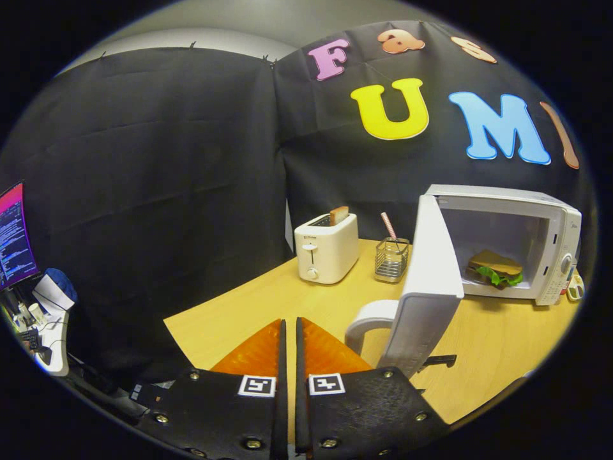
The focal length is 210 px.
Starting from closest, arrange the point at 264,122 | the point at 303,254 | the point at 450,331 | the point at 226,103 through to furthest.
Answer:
the point at 450,331, the point at 303,254, the point at 226,103, the point at 264,122

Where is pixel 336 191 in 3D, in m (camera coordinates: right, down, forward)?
(0.135, -0.197, 0.925)

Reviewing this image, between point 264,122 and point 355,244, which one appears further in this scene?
point 264,122

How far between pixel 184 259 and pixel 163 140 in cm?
56.6

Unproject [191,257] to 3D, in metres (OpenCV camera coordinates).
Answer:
(-0.469, 0.127, 0.756)

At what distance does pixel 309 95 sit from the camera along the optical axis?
85.3 cm

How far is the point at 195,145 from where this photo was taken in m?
0.714

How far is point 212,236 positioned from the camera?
818mm

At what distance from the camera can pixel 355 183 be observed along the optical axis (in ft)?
2.788

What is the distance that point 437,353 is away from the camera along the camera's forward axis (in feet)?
0.750

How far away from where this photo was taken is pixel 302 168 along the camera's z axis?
1.007 metres

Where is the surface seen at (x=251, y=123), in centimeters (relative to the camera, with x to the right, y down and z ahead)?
(-25.8, -60.1, 87.6)

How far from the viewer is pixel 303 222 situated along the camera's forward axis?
1106 mm

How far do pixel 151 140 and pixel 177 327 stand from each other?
767 millimetres

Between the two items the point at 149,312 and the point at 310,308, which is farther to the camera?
the point at 149,312

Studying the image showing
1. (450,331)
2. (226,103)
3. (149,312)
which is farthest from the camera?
(226,103)

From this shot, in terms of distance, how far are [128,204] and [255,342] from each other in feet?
2.603

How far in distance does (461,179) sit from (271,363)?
2.556 ft

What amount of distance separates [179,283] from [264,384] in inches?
33.59

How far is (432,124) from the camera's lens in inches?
21.94

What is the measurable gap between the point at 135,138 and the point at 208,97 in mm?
403

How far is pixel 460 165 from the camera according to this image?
21.30 inches

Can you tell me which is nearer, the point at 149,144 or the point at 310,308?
the point at 310,308
